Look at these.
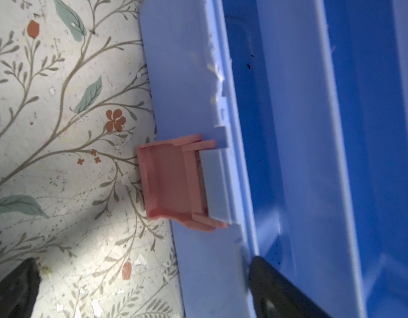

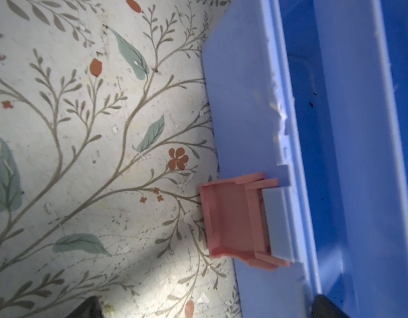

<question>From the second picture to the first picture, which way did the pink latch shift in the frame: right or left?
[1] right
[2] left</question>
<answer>[2]</answer>
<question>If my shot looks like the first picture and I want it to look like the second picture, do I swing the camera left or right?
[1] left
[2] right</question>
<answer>[1]</answer>
